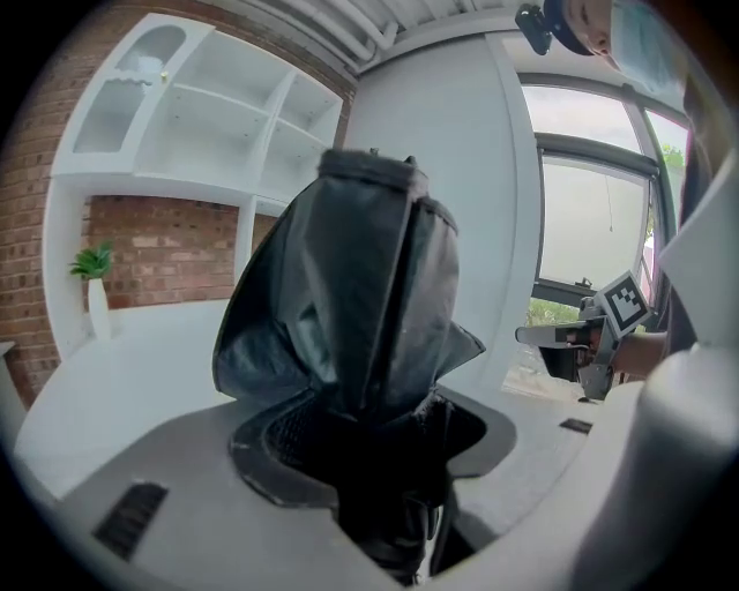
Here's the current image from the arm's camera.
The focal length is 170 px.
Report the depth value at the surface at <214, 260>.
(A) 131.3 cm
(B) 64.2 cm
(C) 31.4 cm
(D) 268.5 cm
B
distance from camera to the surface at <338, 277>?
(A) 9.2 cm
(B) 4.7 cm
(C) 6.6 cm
C
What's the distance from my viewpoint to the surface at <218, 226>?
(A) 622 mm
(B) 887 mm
A
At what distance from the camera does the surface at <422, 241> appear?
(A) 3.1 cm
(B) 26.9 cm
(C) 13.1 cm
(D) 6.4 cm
D
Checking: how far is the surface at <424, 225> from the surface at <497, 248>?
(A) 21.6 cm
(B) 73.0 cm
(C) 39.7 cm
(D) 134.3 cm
B
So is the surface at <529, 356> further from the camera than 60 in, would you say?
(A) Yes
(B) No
B
